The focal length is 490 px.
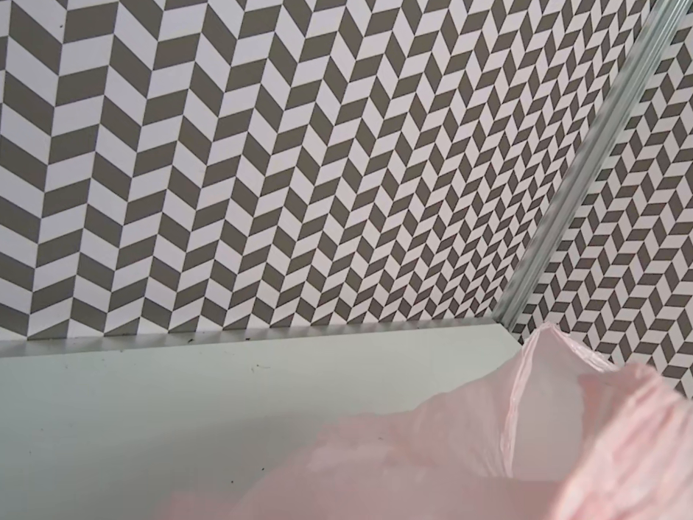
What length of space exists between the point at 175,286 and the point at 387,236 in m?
0.219

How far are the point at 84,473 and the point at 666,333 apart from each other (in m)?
0.647

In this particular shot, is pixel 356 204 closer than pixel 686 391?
Yes

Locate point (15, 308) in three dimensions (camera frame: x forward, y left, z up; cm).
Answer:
(43.8, 23.4, -3.6)

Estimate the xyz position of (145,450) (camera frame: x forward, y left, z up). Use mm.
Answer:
(391, 135, -128)

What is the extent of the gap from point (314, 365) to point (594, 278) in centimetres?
43.9

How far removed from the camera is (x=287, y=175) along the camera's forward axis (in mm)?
480

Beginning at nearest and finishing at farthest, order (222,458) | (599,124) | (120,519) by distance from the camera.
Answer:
(120,519) < (222,458) < (599,124)

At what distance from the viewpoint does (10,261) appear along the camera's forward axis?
1.375 ft

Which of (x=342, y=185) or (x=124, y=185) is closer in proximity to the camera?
(x=124, y=185)

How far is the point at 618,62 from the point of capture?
0.609 meters

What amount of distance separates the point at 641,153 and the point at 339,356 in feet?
1.600

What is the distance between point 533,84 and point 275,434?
17.87 inches

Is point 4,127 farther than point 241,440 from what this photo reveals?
No

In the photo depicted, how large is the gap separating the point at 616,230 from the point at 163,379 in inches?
23.15

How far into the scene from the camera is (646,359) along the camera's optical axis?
0.617 meters

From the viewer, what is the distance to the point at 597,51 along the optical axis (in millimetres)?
580

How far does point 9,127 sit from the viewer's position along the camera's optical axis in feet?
1.237

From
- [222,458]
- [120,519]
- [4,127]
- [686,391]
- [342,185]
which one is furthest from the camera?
[686,391]

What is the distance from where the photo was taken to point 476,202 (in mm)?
619

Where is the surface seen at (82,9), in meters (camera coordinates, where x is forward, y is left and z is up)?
(0.360, 0.153, 0.142)

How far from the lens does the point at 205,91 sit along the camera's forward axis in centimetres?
41.3

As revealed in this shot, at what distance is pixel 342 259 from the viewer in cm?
56.2
